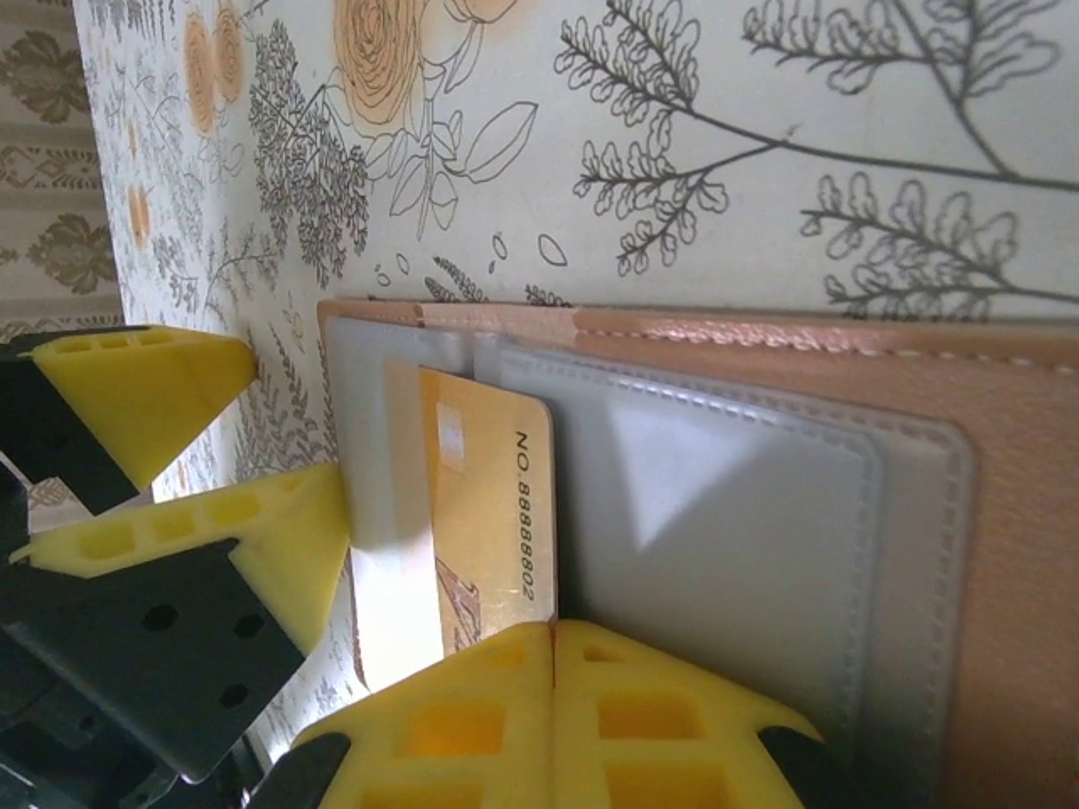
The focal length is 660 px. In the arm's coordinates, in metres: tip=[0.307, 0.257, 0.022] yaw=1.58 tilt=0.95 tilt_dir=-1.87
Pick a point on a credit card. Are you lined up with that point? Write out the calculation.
Credit card: at (491, 489)
Going straight down, the gripper lands at: (595, 635)
Offset right in the image: about -0.020 m
Offset up in the image: about 0.019 m
Image right, in the arm's axes = (cos(yaw), sin(yaw)) = (cos(1.58), sin(1.58)) = (-0.009, 1.000)
Image up, in the arm's axes = (-sin(yaw), cos(yaw)) = (-1.000, -0.009)
Move = offset right * image right + offset up * image up = -0.020 * (-0.009, 1.000) + 0.019 * (-1.000, -0.009) = (-0.019, -0.020) m
Target = tip + move = (0.307, 0.257) + (-0.019, -0.020) = (0.288, 0.237) m
Distance to move = sqrt((-0.019)^2 + (-0.020)^2) = 0.028 m
Lined up (within 0.02 m)? 0.028 >= 0.02, so no
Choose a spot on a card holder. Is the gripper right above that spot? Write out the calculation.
Card holder: at (759, 508)
Going straight down, the gripper lands at: (595, 635)
Offset right in the image: about 0.027 m
Offset up in the image: about 0.028 m
Image right, in the arm's axes = (cos(yaw), sin(yaw)) = (cos(1.58), sin(1.58)) = (-0.009, 1.000)
Image up, in the arm's axes = (-sin(yaw), cos(yaw)) = (-1.000, -0.009)
Move = offset right * image right + offset up * image up = 0.027 * (-0.009, 1.000) + 0.028 * (-1.000, -0.009) = (-0.028, 0.027) m
Target = tip + move = (0.307, 0.257) + (-0.028, 0.027) = (0.279, 0.284) m
Distance to move = sqrt((-0.028)^2 + 0.027^2) = 0.039 m
Lined up (within 0.02 m)? 0.039 >= 0.02, so no
